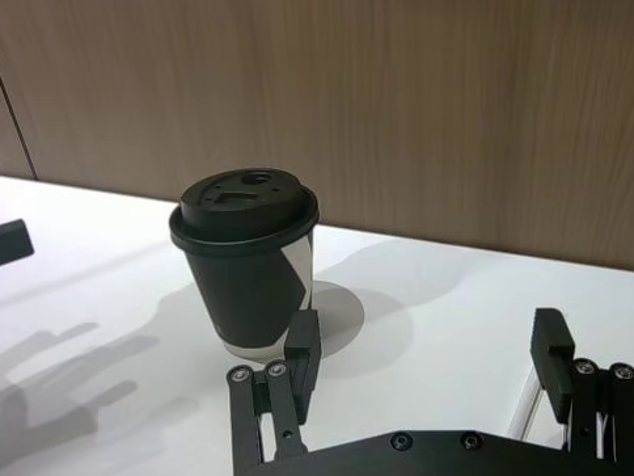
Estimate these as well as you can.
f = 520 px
**Question:** Before I do anything, I need to know how wide the cup at [249, 258] is.
**Answer:** around 7.3 cm

**Question:** How long is the cup at [249, 258] at its longest point?
**Answer:** around 11.9 cm

**Question:** Give the 3D distance separating the straw at [525, 404] and the cup at [249, 258].
**Answer:** around 17.8 cm

